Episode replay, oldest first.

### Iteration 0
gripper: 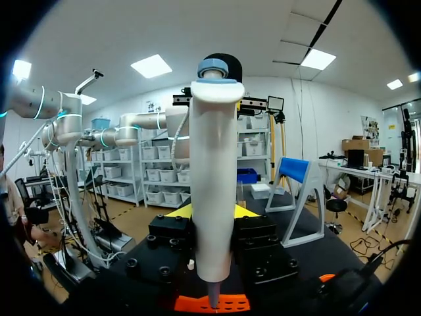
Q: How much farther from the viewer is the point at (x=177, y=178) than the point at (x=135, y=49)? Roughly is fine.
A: 1.0 metres.
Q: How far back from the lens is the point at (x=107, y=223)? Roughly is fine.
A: 0.8 metres.
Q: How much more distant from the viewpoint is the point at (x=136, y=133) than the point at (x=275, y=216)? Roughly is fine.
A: 0.2 metres.
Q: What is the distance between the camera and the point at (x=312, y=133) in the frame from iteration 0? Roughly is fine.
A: 2.4 metres.

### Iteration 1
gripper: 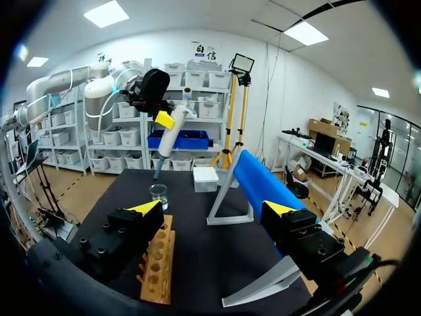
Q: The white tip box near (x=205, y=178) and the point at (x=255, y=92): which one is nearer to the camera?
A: The white tip box near (x=205, y=178).
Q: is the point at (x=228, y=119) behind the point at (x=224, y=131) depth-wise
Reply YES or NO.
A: NO.
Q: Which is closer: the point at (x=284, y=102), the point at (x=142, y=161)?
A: The point at (x=142, y=161).
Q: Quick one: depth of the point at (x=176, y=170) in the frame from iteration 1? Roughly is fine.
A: 2.0 metres.

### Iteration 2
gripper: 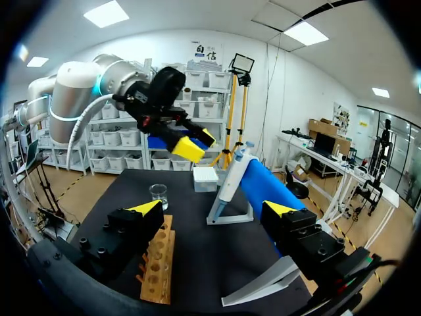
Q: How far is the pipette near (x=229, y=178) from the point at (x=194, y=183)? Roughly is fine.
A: 0.3 metres.
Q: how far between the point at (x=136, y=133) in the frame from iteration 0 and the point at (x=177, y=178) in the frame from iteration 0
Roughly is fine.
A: 1.8 metres.
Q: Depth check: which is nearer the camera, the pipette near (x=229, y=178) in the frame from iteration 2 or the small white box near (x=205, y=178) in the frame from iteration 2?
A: The pipette.

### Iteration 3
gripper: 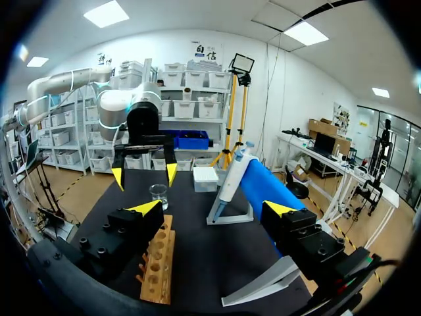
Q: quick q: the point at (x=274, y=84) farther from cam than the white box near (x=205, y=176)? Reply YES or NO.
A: YES.
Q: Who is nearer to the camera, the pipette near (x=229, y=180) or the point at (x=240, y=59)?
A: The pipette near (x=229, y=180).
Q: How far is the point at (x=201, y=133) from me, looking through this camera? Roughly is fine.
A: 2.2 metres.

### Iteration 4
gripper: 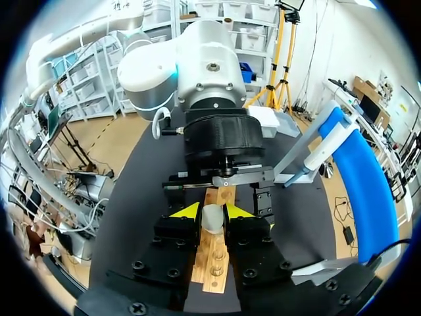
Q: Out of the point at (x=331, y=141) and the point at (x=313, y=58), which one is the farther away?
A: The point at (x=313, y=58).
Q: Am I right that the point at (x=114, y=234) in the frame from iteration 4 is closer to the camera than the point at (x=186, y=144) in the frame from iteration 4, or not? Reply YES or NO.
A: NO.

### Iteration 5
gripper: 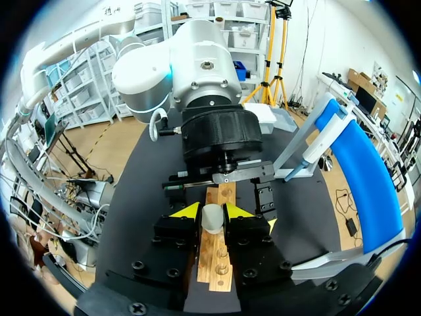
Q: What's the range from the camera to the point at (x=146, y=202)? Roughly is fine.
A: 0.3 metres.
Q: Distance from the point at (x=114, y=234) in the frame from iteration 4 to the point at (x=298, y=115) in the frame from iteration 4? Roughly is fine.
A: 2.7 metres.
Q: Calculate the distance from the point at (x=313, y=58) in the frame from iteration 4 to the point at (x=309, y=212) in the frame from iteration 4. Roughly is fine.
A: 2.5 metres.
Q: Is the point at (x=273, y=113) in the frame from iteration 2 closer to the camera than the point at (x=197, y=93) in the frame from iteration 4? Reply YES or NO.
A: NO.
